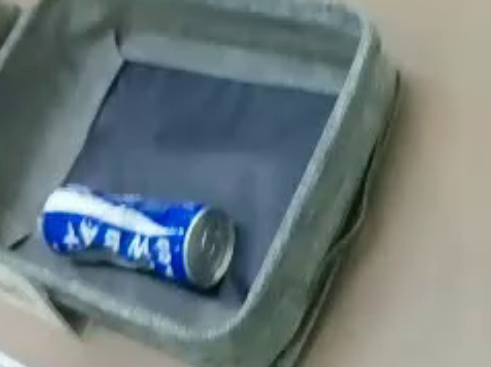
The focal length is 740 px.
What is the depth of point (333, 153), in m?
0.406
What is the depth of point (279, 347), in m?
0.425
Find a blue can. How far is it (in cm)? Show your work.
Location: (180, 242)
Edges: (128, 266), (145, 198)
Span in the image = √((145 − 128)² + (266 − 198)²) = 70 px
Actual span ≈ 4.5 cm
Distance from the camera = focal length × actual span ÷ span in the image = 740 × 4.5 ÷ 70 = 47.6 cm
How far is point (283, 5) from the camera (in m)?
0.453
